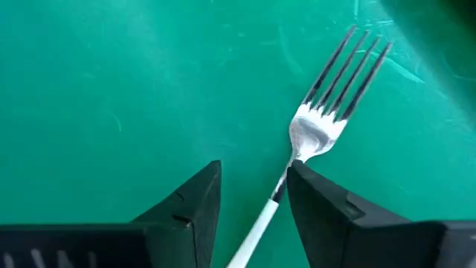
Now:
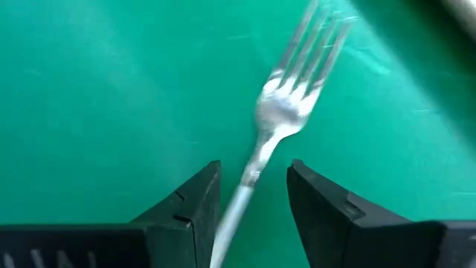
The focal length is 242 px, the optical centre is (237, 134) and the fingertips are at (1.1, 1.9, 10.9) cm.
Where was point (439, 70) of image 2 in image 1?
out of view
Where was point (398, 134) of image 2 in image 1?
[430, 148]
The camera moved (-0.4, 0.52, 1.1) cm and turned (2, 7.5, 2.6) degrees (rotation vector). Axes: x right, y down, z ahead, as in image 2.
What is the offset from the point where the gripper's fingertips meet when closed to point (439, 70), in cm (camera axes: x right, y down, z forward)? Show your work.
In image 1: out of view, so can't triangulate
Depth by eye ≈ 14.6 cm
Right of the camera ≈ 12.4 cm
Down from the camera ≈ -3.9 cm
From the fingertips = (right, down, depth) - fingertips = (12.4, -3.9, 14.6) - (1.1, 1.9, 10.9) = (11.3, -5.8, 3.7) cm
Between the fingers? no
